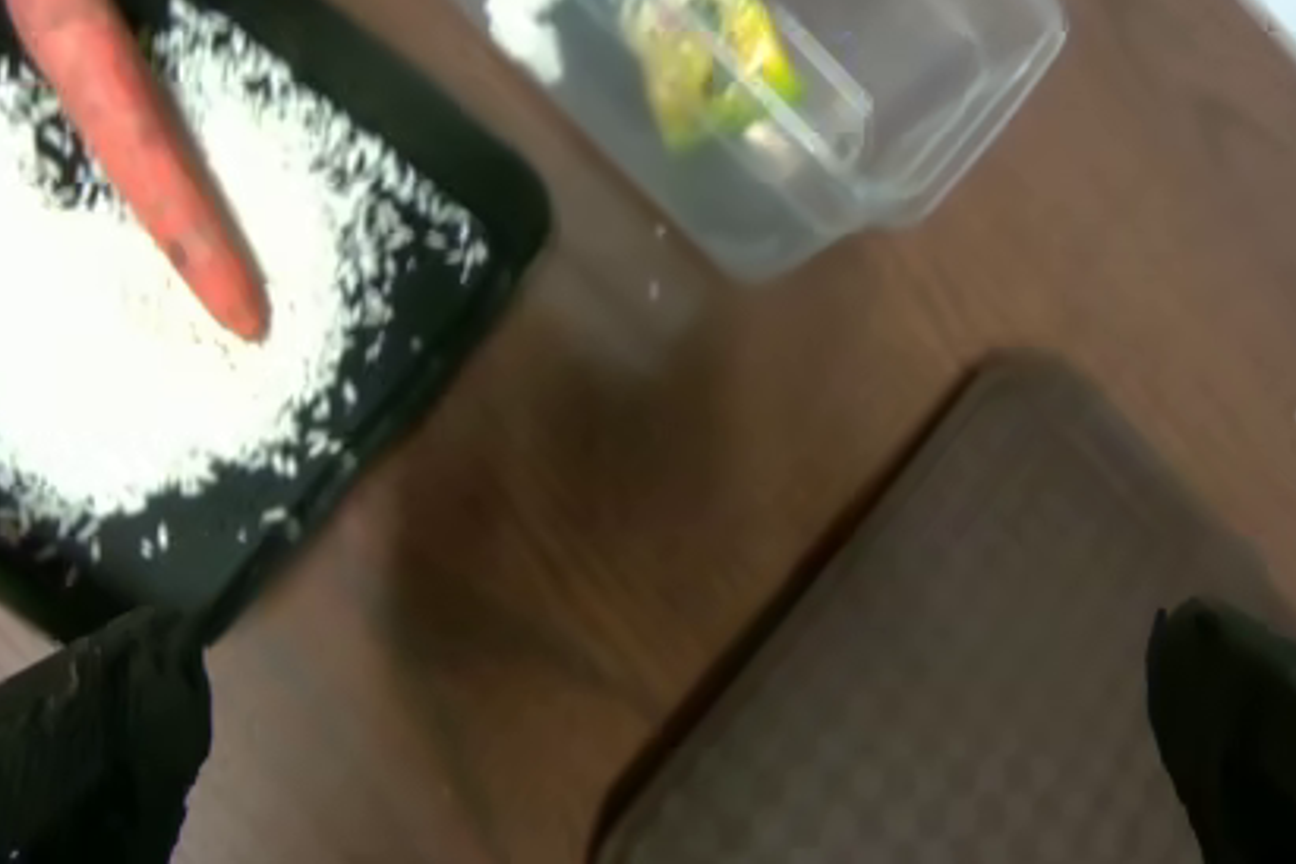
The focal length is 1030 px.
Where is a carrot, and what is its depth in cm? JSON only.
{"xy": [118, 108], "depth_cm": 30.0}
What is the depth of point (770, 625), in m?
0.35
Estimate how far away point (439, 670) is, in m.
0.31
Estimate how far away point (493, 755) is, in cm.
30.9
